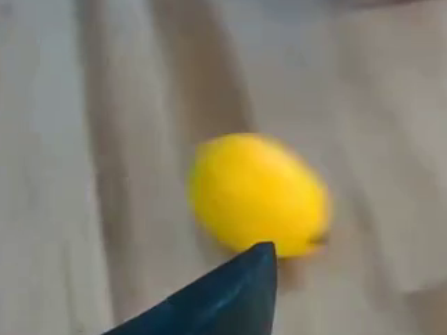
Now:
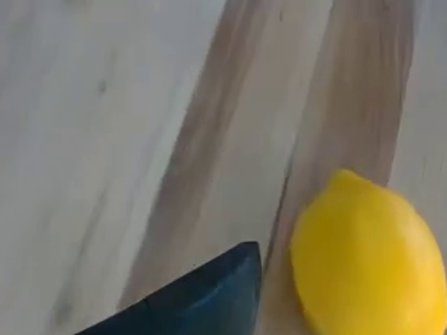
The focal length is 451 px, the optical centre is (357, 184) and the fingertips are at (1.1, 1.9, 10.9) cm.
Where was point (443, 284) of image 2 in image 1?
[310, 174]
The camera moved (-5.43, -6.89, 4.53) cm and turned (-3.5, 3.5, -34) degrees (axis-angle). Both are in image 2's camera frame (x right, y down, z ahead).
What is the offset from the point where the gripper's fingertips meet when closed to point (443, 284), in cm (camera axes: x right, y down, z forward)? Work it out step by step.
Same point in image 1: (310, 174)
Lens distortion: small
Without the rotation = (310, 174) rotated by (3.5, -3.5, 34) degrees = (305, 115)
Shift in y = 115 − 284 = -169 px
Pixels from centre = 115 − 184 = -69 px
Depth = (focal length × move down − pixels from centre × move ahead) / shift = (451 × (-6.89) − (-69) × 4.53) / (-169) = (-3107.39 − (-312.57)) / (-169) = -2794.82 / (-169) = 16.5 cm
Right of the camera = (x − centre x) × depth / focal length = (443 − 357) × 16.5 / 451 = 3.1 cm
Down from the camera = (y − centre y) × depth / focal length = (284 − 184) × 16.5 / 451 = 3.7 cm
Offset = (right, down, depth) − fingertips = (3.1, 3.7, 16.5) − (1.1, 1.9, 10.9) = (2.0, 1.8, 5.6) cm
Between the fingers? no
